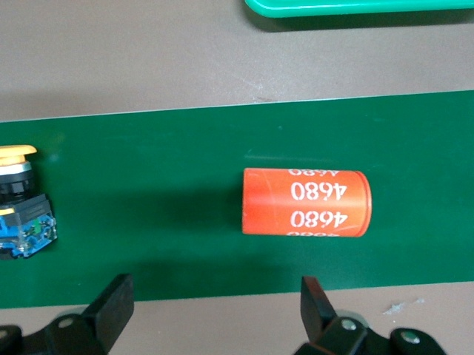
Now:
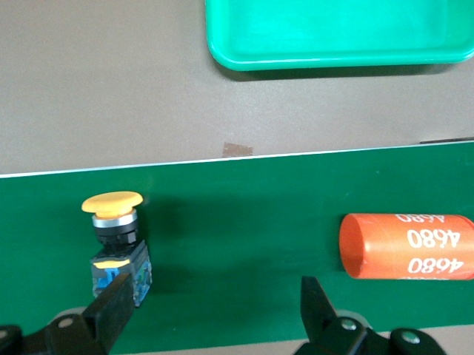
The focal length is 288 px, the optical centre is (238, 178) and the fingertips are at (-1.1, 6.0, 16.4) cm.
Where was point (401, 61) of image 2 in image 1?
[444, 6]
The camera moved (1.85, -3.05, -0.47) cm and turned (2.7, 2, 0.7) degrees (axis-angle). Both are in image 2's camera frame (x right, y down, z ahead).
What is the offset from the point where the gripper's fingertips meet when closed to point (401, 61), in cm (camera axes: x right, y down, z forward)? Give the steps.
In image 1: (444, 6)
Lens distortion: small
With the camera's turn undone = (444, 6) rotated by (-2.7, -2, -0.7) degrees = (422, 25)
Shift in y = 25 - 61 = -36 px
Pixels from centre = 25 - 178 = -153 px
Depth = (focal length × move down - pixels from centre × move ahead) / shift = (288 × (-3.05) - (-153) × (-0.47)) / (-36) = (-878.4 - 71.91) / (-36) = -950.31 / (-36) = 26.4 cm
Right of the camera ≈ 15.1 cm
Down from the camera ≈ -10.9 cm
From the fingertips = (right, down, depth) - fingertips = (15.1, -10.9, 26.4) - (-1.1, 6.0, 16.4) = (16.2, -16.9, 10.0) cm
Would the fingertips close on that exact spot? no
